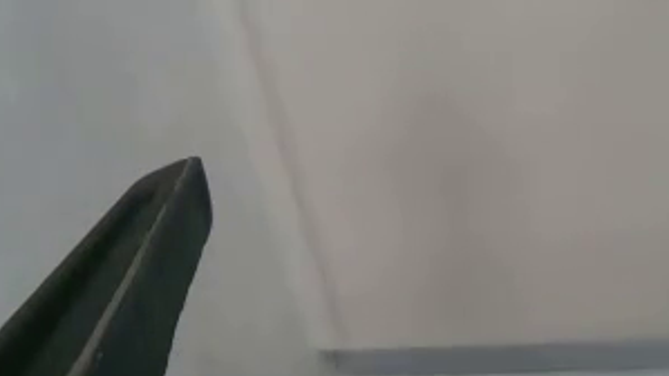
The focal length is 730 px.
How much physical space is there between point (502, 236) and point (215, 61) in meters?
0.326

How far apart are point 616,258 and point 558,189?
4.36 inches

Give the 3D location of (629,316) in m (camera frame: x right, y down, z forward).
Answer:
(0.328, 0.143, 0.771)

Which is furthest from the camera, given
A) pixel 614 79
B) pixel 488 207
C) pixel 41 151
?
pixel 488 207

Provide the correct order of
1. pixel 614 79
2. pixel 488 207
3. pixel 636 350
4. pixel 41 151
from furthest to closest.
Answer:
1. pixel 636 350
2. pixel 488 207
3. pixel 614 79
4. pixel 41 151

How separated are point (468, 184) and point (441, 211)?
1.67 inches

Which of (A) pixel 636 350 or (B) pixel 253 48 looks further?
(A) pixel 636 350

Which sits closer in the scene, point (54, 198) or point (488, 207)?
point (54, 198)

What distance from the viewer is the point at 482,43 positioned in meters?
0.623

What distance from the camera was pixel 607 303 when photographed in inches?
30.14

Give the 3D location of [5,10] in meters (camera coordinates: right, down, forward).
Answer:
(-0.195, -0.107, 0.471)

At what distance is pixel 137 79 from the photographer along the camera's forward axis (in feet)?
1.890

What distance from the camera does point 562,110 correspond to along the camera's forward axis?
2.115 feet

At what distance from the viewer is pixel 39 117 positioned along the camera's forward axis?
490 millimetres

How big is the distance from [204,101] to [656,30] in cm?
39.2

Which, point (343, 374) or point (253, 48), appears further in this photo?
point (343, 374)

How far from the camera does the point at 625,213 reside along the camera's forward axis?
2.281ft

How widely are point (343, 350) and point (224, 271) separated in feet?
0.816

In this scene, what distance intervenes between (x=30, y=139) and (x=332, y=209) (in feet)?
1.089

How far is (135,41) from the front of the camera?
1.900ft

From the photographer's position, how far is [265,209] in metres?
0.751

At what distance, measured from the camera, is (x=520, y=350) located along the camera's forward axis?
0.898 m

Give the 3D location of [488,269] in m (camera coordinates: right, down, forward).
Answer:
(0.166, 0.087, 0.765)
